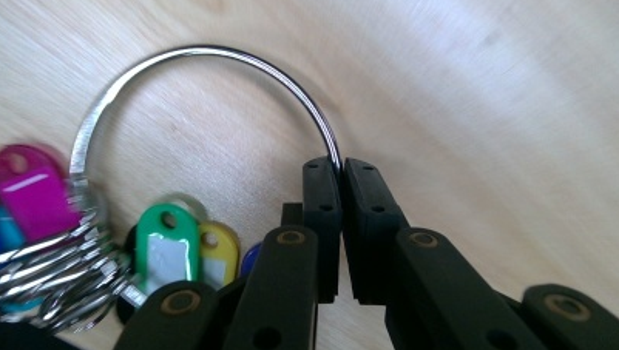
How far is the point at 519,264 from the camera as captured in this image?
0.422 feet

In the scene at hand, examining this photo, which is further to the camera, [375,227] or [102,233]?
[102,233]

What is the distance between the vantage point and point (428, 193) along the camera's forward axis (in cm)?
12.0

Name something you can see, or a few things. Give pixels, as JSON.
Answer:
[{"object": "large key ring", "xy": [212, 50]}]

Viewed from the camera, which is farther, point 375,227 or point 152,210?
point 152,210

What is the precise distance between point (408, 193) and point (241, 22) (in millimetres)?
79

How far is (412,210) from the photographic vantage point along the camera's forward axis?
0.398 ft

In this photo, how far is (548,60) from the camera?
11.0 cm

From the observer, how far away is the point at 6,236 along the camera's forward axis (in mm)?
111

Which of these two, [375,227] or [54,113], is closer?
[375,227]

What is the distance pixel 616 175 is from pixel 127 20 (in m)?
0.175

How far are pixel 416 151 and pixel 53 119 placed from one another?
0.395ft

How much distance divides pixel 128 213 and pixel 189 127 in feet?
0.125

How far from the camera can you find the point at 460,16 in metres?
0.105

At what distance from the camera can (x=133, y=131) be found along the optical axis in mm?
110

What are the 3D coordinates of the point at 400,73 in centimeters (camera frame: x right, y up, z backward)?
(3.0, 3.3, -10.9)

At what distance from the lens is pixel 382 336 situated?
0.134 metres

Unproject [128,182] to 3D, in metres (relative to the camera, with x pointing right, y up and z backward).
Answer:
(-0.062, -0.003, -0.114)
